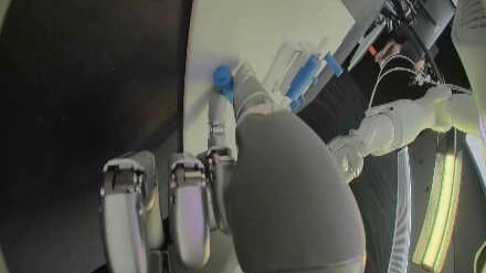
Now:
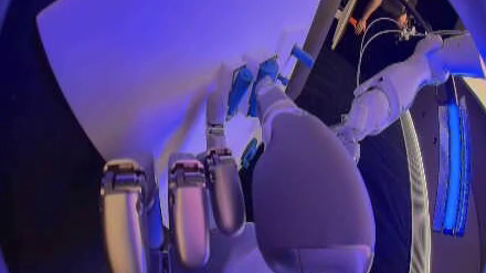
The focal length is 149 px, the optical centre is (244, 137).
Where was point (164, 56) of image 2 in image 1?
[262, 12]
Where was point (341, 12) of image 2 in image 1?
[364, 39]
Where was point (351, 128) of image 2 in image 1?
[359, 142]
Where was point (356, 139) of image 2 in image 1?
[361, 154]
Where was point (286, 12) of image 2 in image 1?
[332, 22]
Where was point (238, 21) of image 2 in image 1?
[306, 14]
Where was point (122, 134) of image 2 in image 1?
[207, 56]
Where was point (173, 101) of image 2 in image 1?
[250, 52]
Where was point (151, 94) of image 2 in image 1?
[242, 36]
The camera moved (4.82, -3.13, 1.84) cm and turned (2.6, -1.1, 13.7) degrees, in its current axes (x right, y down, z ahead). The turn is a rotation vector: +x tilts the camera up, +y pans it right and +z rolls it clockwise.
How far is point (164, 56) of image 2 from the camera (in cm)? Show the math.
In image 1: (262, 12)
Lens distortion: too large to triangulate
Depth by eye ≈ 8.0 cm
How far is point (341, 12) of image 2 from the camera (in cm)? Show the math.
In image 1: (364, 39)
Lens distortion: too large to triangulate
Depth by eye ≈ 112.7 cm
